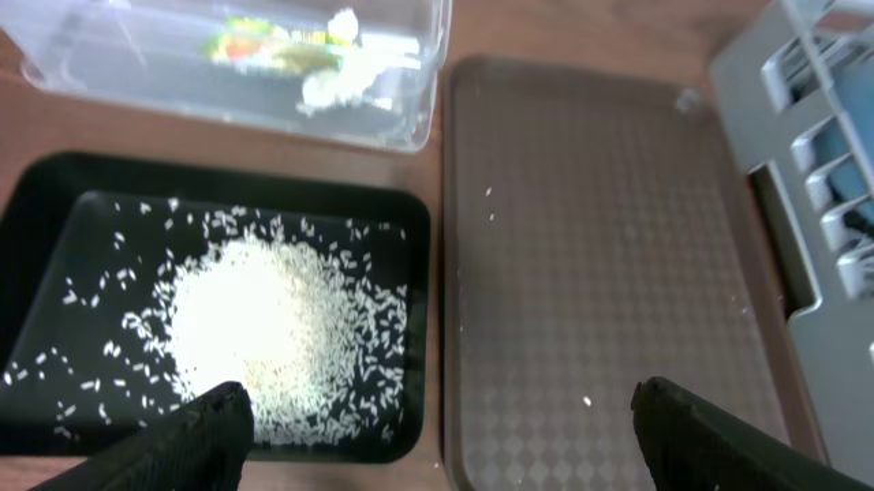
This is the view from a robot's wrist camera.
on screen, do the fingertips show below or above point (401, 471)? above
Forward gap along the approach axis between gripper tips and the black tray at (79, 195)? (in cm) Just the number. 23.1
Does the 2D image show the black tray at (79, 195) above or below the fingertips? above
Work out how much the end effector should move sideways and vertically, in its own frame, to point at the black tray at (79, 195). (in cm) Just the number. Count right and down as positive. (-26.2, 3.5)
